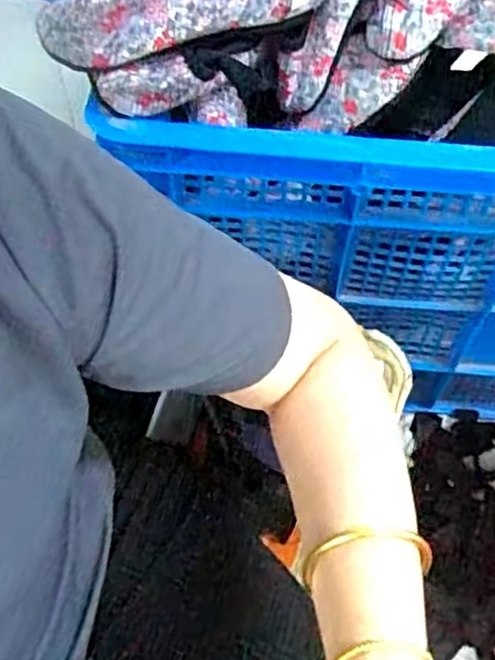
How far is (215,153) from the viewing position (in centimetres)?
49.9

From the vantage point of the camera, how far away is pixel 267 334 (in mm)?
335

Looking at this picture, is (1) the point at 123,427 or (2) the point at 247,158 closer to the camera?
(2) the point at 247,158

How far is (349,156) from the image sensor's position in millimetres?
483

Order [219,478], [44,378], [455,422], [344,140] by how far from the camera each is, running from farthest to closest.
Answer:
[455,422] → [219,478] → [344,140] → [44,378]

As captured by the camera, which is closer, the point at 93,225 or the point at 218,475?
the point at 93,225

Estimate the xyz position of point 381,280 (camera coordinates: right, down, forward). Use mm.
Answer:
(133, -50, 664)

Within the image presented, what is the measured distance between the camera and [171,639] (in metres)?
0.541

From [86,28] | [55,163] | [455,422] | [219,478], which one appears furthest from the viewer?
[455,422]

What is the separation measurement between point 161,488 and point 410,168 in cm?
32.1

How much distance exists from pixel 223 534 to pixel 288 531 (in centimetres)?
5.2

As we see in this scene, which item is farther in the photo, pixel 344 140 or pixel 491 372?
pixel 491 372

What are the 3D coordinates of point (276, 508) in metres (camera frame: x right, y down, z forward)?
(0.025, 0.139, 0.561)

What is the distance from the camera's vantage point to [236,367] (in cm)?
33.3

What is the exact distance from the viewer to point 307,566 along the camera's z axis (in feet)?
1.093

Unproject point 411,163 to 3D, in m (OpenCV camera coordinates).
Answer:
(0.120, -0.122, 0.480)

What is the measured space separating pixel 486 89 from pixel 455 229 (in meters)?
0.128

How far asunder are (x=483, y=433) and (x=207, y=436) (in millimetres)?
497

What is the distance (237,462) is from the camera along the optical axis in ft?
1.865

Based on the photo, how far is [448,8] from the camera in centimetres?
54.1

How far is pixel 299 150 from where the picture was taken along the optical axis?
0.489 meters

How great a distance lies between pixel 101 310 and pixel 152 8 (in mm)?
274

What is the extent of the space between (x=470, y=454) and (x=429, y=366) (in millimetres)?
178
